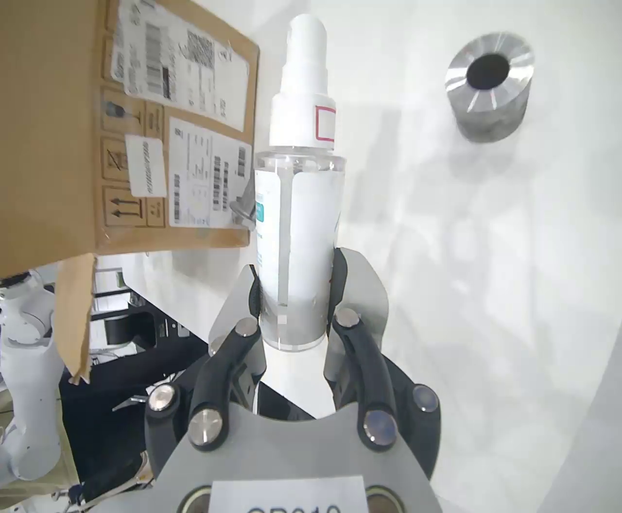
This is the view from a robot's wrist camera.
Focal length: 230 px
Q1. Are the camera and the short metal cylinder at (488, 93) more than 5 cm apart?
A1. yep

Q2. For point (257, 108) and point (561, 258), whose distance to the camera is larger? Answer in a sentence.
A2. Point (257, 108), it's more distant.

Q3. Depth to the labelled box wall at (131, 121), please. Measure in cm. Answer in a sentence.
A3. I'd estimate 20.6 cm.

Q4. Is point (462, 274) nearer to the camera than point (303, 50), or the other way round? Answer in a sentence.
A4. Point (303, 50) is closest.

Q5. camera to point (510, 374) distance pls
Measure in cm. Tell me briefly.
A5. Maybe 15.1 cm.

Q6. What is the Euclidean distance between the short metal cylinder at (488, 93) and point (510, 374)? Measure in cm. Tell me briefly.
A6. ~17.2 cm

